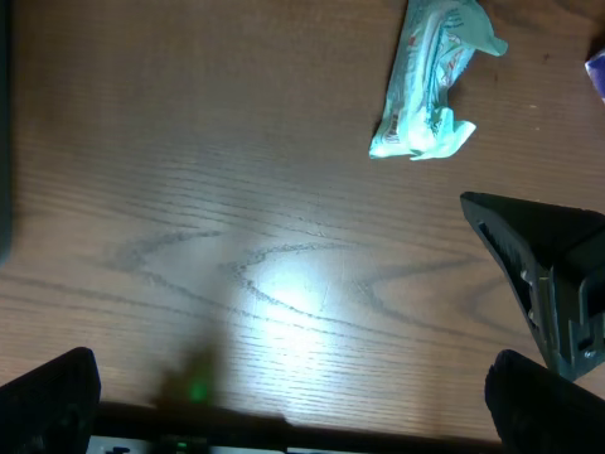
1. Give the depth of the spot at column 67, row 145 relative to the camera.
Approx. 314 mm
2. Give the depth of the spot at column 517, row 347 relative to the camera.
Approx. 387 mm
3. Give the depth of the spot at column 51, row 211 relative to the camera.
Approx. 331 mm
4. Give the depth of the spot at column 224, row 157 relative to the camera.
Approx. 320 mm
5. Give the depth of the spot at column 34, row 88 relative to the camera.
Approx. 299 mm
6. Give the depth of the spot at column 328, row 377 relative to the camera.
Approx. 393 mm
